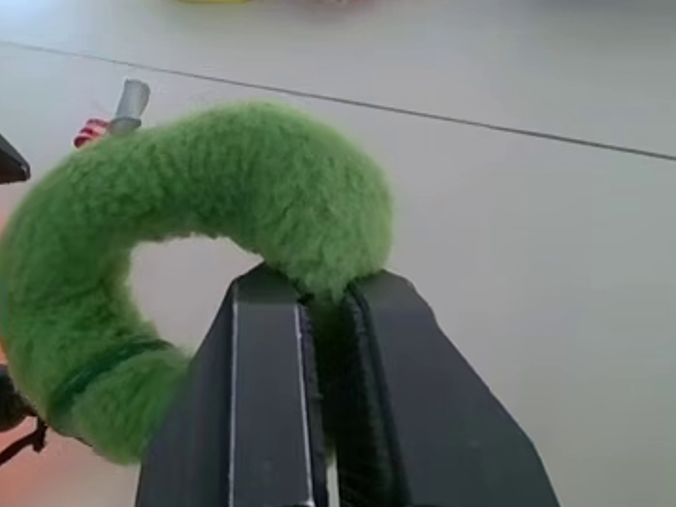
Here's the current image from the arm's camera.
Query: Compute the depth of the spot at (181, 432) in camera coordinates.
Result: 6.6 cm
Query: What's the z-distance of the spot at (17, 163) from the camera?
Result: 22.7 cm
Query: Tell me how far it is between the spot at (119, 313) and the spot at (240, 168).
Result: 3.0 cm
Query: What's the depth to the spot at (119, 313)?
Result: 10.6 cm
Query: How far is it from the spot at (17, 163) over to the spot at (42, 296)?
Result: 14.6 cm
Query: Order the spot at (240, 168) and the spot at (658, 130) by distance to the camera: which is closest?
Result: The spot at (240, 168)
